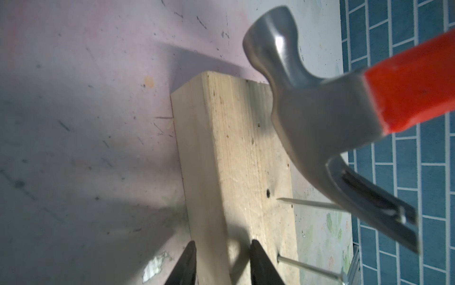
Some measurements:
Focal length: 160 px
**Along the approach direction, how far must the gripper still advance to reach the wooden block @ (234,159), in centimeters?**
1.7 centimeters from the fingertips.

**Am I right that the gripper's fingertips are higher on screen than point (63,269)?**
Yes.

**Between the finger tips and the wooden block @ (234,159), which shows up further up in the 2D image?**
The wooden block @ (234,159) is further up in the 2D image.

